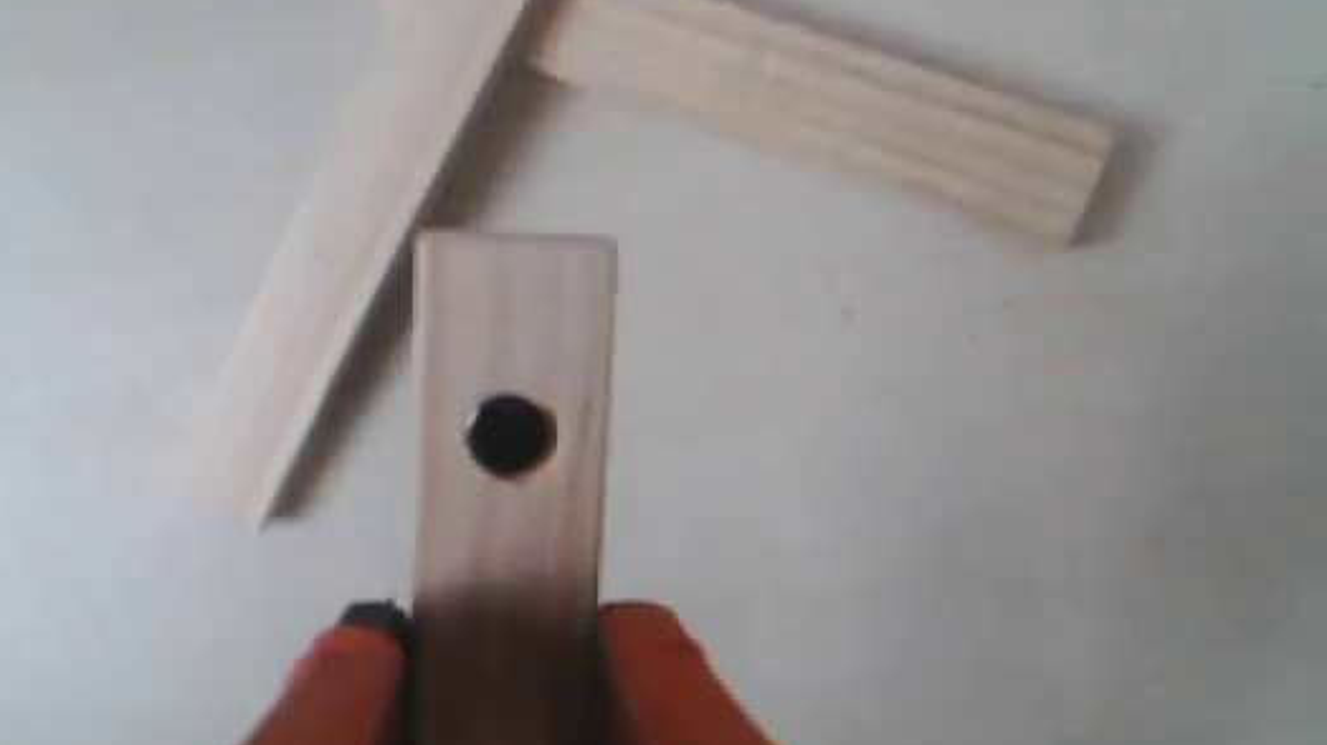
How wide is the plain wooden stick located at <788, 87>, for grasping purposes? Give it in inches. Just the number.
0.7
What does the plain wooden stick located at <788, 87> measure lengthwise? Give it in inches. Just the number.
3.1
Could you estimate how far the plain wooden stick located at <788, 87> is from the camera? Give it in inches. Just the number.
7.0
